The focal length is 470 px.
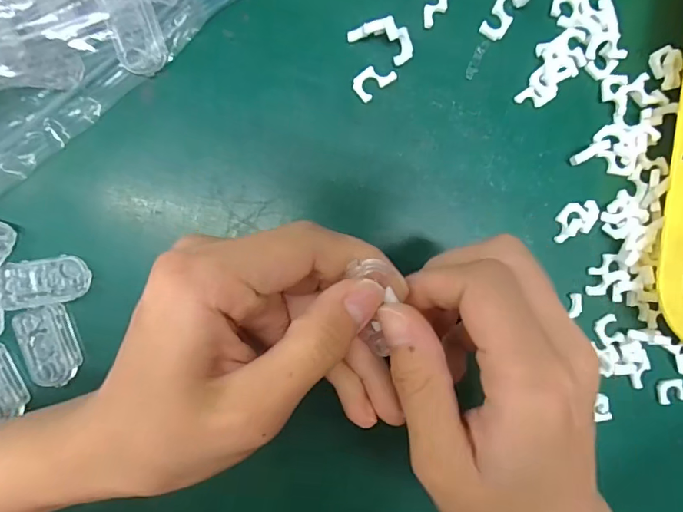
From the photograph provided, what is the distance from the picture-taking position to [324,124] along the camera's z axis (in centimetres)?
23.3

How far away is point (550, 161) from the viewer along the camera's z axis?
0.241 meters

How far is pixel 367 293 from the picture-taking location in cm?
14.7

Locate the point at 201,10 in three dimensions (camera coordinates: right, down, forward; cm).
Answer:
(-6.5, -11.5, 22.6)

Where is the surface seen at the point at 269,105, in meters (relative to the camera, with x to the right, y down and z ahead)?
(-0.034, -0.073, 0.229)

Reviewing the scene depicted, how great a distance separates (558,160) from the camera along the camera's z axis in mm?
241

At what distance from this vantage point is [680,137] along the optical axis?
0.213m

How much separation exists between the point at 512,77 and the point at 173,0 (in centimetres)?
16.8

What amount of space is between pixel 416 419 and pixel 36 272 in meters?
0.186

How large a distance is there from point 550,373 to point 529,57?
179 millimetres

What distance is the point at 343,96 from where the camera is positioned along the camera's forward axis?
0.763 feet

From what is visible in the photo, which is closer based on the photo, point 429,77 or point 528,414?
point 528,414

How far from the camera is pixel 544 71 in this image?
0.234 m

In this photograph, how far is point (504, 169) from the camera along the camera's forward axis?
0.239 metres

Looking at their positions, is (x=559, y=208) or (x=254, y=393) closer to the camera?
(x=254, y=393)

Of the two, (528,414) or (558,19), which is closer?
(528,414)

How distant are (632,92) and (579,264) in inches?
3.71

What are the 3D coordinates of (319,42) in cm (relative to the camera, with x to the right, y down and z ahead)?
(-1.0, -10.5, 23.2)

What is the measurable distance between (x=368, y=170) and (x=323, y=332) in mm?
121

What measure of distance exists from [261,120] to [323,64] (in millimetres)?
41

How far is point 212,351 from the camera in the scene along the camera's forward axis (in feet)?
0.445
